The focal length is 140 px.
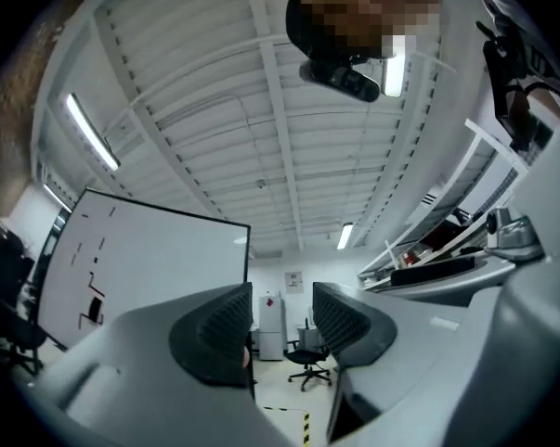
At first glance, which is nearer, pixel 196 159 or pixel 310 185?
pixel 196 159

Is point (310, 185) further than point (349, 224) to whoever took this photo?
No

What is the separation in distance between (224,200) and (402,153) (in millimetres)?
2936

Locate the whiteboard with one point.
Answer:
(154, 260)

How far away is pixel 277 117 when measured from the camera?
1.156 m

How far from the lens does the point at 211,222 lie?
77.0 centimetres

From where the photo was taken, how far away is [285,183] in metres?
2.147

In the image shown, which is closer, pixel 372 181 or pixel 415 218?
pixel 372 181

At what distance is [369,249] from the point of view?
3867 millimetres

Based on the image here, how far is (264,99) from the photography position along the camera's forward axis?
113.3cm

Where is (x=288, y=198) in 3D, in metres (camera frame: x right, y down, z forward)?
(0.148, -0.439, 2.459)

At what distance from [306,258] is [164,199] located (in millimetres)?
3763

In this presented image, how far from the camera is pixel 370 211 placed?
264.6cm

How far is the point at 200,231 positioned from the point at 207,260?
16.8 centimetres

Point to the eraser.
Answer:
(95,309)

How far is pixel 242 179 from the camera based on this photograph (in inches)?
80.42

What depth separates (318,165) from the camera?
1.861 meters

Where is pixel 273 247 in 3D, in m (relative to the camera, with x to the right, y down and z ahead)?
(-0.199, 0.722, 4.228)

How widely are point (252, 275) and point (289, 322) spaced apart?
5.431 feet
